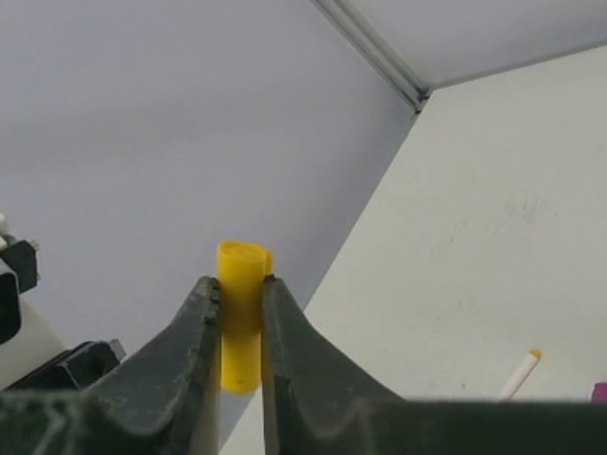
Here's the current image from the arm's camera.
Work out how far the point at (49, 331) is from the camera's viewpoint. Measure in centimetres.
The distance between the lens and the point at (49, 331) is 25.7 cm.
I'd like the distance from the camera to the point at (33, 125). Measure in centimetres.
The point at (33, 125) has a depth from the camera of 68.7 cm.
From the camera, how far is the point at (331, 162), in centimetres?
Along the camera's viewing axis, the point at (331, 162) is 92.1 cm out.
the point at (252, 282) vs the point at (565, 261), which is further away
Comparing how far the point at (252, 282) and the point at (565, 261) are from the camera, the farther is the point at (565, 261).
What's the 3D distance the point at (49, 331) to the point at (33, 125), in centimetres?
From the point at (49, 331) to the point at (33, 125) it is 50.5 cm.
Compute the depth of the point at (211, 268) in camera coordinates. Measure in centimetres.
The range from the camera to the point at (211, 268) is 81.4 cm.
